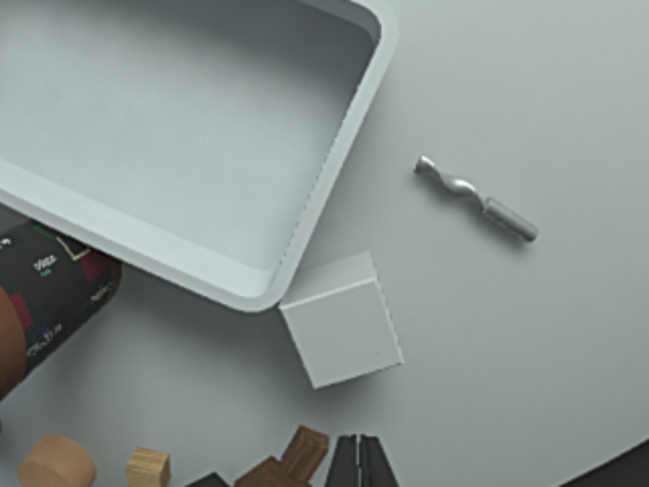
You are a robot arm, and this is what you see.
Depth ordering question: the tray located at <149, 90> in front of the block located at <305, 453> relative to the camera? Write 1 for yes and 0 for no.

1

Check whether the distance from the camera to the cube located at <341, 321> is below 50 centimeters. Write 1 for yes and 0 for no.

1

What is the true 3D distance from point <479, 222> to the block located at <305, 453>? I need it in cm. No need to be exact. Just the number.

18

